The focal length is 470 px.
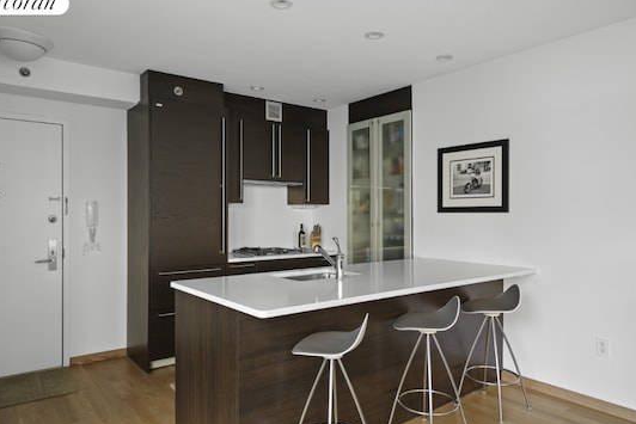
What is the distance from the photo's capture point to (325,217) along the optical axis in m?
5.39

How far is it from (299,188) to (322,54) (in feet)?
6.20

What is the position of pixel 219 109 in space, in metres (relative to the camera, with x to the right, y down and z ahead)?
(-0.89, -0.93, 4.27)

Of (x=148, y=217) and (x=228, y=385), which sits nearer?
(x=228, y=385)

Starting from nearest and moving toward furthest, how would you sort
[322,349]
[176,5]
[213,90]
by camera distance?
[322,349] → [176,5] → [213,90]

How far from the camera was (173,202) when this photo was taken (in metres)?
3.96

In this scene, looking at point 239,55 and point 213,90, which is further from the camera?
point 213,90

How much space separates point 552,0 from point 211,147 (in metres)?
2.81

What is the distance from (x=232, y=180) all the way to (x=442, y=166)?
6.45 ft

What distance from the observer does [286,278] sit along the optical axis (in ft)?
9.57

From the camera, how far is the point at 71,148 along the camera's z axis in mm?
4063

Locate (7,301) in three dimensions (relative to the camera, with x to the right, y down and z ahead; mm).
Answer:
(-2497, 722, 3768)

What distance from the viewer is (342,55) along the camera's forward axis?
3.60 meters

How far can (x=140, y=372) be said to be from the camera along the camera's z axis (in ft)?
12.7

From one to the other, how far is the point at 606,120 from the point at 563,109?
0.98ft

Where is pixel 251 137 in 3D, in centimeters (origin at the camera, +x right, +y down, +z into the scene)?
(-66, -73, 465)

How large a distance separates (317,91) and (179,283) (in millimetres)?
2649

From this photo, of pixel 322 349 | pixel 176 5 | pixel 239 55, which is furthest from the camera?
pixel 239 55

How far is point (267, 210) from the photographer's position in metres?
5.21

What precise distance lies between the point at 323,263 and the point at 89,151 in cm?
247

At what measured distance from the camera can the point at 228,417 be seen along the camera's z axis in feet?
7.29

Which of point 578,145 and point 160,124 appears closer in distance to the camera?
point 578,145

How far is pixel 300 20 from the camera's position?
2.96 meters
